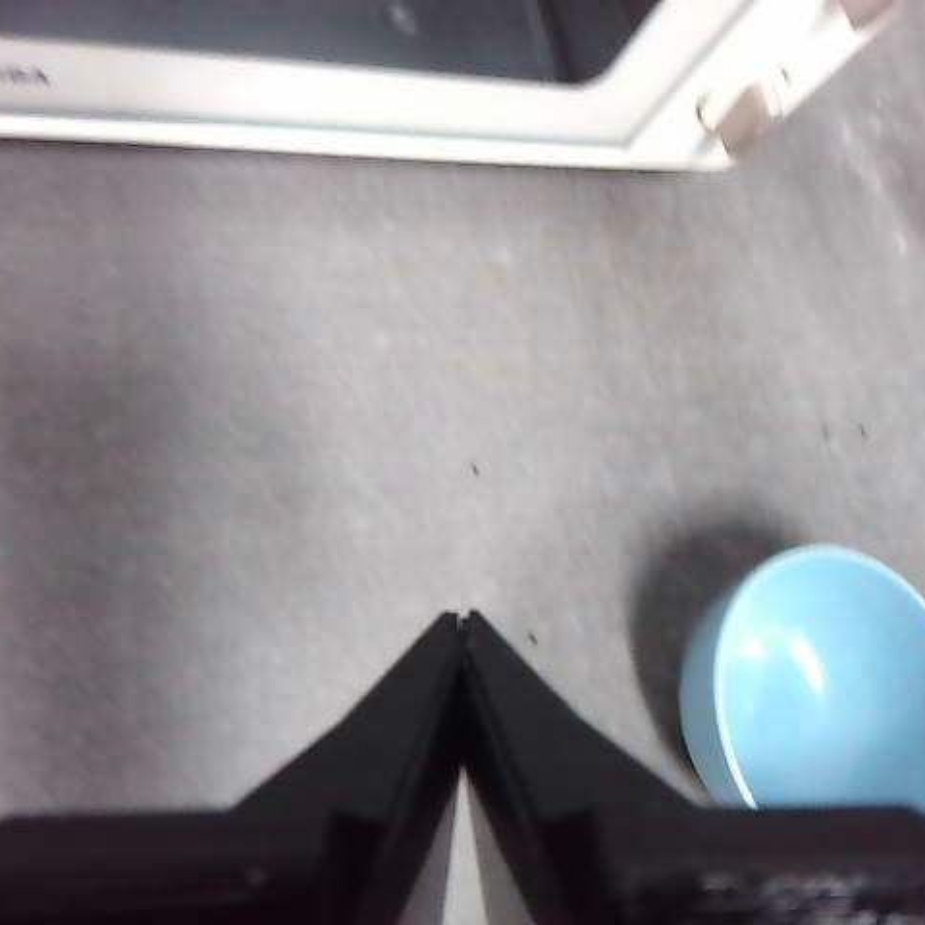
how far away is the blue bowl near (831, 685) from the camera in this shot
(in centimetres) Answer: 38.2 centimetres
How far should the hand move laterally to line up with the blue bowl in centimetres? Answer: 16.0 centimetres right
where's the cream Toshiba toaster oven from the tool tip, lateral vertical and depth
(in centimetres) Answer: 5.5 centimetres left, 8.7 centimetres up, 24.1 centimetres forward
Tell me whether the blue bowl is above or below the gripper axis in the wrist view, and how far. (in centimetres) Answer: 15.3 centimetres down
